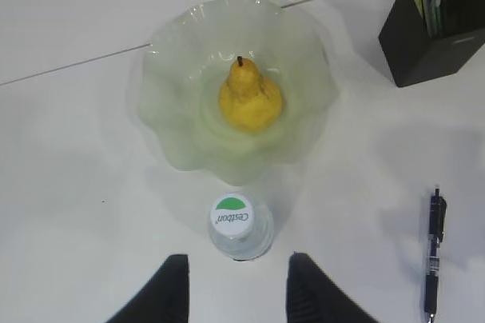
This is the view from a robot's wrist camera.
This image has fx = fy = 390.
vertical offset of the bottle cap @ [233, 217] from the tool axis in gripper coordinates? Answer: down by 5.2 cm
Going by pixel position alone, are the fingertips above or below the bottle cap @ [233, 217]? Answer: below
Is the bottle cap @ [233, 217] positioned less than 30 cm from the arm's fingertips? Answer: yes
